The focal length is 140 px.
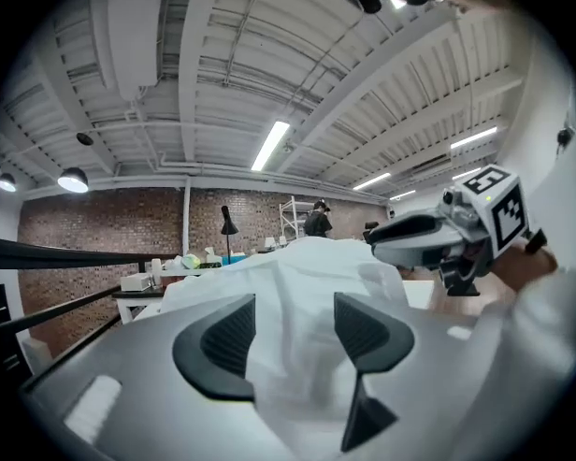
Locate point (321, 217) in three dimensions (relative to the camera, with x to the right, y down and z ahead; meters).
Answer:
(0.511, -0.201, 2.127)

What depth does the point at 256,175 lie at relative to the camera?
3108mm

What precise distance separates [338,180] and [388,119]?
2.618 metres

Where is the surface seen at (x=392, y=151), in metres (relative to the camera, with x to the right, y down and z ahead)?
(2.739, -2.061, 2.892)

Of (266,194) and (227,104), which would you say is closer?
(227,104)

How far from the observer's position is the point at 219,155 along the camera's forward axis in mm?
2631

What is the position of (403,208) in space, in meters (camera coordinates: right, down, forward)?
(4.526, -0.820, 4.568)

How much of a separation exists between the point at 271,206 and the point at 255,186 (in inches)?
24.88

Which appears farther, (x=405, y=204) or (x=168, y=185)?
(x=405, y=204)

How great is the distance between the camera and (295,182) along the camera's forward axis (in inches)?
147.81

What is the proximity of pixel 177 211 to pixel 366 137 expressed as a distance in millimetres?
4273

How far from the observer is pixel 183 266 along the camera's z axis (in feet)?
2.334

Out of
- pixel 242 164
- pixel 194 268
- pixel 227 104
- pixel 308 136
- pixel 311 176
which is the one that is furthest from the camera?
pixel 311 176

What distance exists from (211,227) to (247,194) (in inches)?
44.22

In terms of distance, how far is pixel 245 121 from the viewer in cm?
190.6

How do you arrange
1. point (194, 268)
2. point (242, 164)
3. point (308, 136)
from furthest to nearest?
point (242, 164)
point (308, 136)
point (194, 268)

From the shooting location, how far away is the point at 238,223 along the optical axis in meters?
3.044

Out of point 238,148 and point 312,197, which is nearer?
point 238,148

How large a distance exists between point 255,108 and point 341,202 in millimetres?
3975

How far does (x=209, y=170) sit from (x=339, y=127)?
2719mm

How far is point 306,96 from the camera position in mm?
1570

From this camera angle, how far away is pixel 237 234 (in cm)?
299.3

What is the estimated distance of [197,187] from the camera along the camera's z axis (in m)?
2.682
